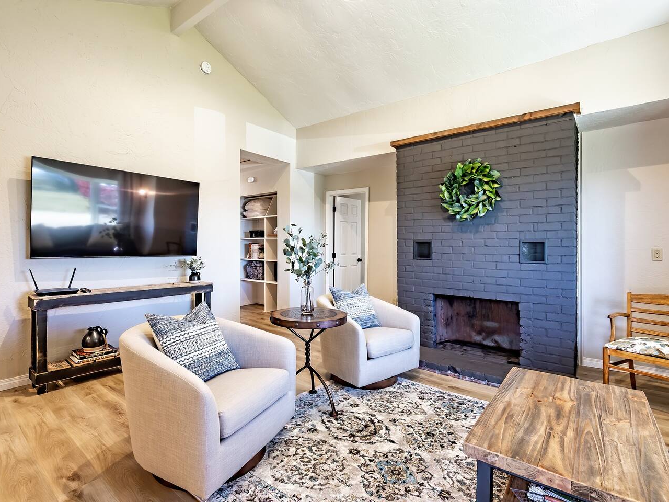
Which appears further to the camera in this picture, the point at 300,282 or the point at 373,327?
the point at 300,282

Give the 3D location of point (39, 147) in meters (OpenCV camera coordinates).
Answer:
(-2.52, -0.88, 2.89)

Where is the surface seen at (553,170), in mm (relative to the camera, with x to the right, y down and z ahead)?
(1916, -706, 3060)

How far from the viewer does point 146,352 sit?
1585mm

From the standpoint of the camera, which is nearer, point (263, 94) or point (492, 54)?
point (492, 54)

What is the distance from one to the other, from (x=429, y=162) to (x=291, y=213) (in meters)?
2.30

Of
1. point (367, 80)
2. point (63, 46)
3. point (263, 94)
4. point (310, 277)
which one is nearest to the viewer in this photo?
point (310, 277)

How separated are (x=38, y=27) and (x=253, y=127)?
230 centimetres

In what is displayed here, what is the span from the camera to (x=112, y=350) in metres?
3.07

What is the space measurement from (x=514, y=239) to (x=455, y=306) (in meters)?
0.97

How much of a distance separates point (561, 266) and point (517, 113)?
60.3 inches

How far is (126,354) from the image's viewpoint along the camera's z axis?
163cm

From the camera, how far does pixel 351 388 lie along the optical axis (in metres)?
2.78

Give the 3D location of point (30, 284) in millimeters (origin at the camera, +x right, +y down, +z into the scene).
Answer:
(-2579, 282, 2871)

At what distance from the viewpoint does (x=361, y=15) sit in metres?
3.34

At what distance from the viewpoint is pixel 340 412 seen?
2.37 meters

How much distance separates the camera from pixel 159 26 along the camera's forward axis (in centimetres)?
365

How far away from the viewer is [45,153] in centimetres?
292

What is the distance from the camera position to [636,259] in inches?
126

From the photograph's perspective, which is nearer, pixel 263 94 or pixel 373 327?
pixel 373 327

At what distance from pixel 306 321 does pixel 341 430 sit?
2.29 feet

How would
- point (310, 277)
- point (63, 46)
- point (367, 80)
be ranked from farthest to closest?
point (367, 80), point (63, 46), point (310, 277)

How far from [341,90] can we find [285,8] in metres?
1.11
